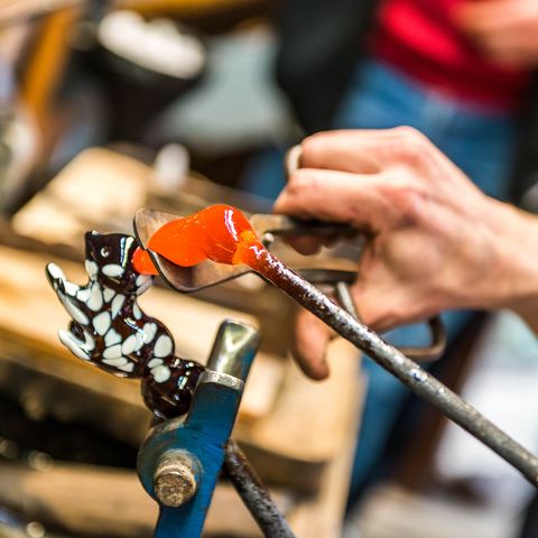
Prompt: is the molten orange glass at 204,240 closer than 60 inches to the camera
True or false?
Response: true

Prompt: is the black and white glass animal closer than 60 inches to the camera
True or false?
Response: true

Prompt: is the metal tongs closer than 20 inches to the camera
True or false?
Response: false

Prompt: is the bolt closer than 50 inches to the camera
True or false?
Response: true

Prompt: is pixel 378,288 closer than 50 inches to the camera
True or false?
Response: true

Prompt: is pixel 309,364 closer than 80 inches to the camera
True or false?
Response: true

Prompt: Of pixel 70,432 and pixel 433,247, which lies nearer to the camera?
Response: pixel 433,247

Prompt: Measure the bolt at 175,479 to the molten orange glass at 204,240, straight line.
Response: 6.0 inches

